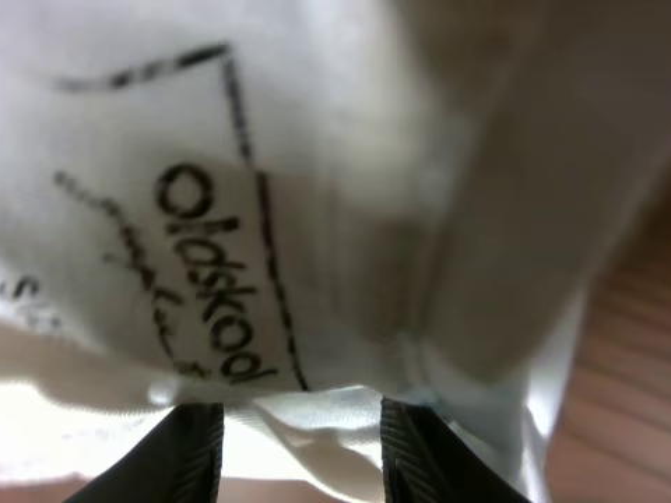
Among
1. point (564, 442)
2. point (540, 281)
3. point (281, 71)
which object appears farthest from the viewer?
point (564, 442)

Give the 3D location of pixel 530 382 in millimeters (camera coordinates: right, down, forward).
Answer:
(47, 32, 114)

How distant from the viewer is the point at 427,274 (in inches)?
3.98

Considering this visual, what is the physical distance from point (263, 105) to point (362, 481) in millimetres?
112

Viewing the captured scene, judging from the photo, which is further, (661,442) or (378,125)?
(661,442)

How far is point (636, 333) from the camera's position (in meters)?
0.10

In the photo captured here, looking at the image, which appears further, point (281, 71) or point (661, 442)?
point (661, 442)

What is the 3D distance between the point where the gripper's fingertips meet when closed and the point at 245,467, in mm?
54

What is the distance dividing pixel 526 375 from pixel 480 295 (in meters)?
0.03

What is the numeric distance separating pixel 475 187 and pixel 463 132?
1.2 centimetres

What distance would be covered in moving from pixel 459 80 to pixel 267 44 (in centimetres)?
3.4

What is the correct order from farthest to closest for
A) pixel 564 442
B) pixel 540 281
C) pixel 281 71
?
1. pixel 564 442
2. pixel 540 281
3. pixel 281 71

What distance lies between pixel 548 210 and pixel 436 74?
0.117 ft

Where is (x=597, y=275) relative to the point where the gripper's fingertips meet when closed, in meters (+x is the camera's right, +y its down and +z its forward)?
(0.061, -0.029, 0.003)

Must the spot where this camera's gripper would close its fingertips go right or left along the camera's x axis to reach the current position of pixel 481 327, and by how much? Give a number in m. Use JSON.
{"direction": "right", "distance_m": 0.041}

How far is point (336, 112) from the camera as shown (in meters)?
0.08

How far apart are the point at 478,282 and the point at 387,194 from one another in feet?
0.10

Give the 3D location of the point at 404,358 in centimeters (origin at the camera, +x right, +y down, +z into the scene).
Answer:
(1.7, 2.6, 11.1)

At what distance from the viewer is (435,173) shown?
0.09 meters

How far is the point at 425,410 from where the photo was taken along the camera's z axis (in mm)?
80

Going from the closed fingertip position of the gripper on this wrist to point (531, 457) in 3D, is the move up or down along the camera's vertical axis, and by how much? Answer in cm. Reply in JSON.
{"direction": "down", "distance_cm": 2.1}

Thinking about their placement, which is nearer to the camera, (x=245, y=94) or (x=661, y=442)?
(x=245, y=94)

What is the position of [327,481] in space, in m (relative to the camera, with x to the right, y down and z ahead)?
(-0.002, 0.069, 0.136)

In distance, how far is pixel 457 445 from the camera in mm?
68

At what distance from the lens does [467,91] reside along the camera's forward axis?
81 millimetres

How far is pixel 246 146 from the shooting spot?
0.09 m

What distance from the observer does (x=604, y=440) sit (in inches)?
4.74
